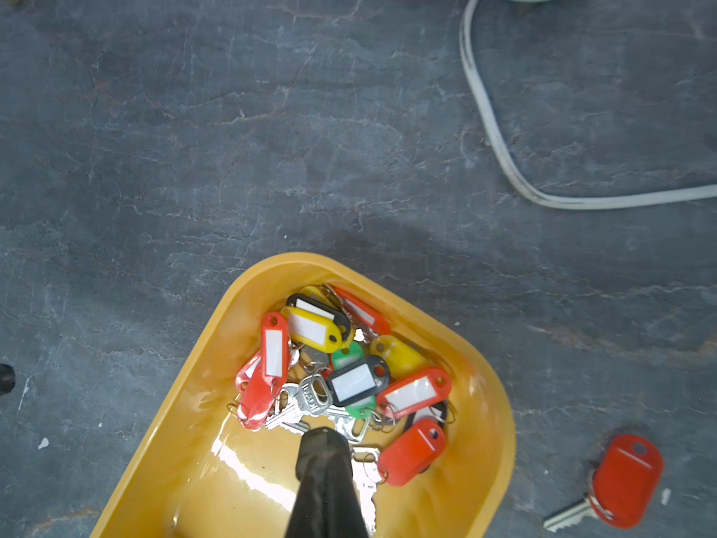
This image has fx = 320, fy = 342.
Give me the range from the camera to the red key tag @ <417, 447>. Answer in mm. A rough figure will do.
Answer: approximately 202 mm
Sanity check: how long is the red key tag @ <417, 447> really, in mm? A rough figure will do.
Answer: approximately 48 mm
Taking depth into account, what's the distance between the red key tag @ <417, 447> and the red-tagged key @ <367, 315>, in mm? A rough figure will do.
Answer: approximately 84 mm
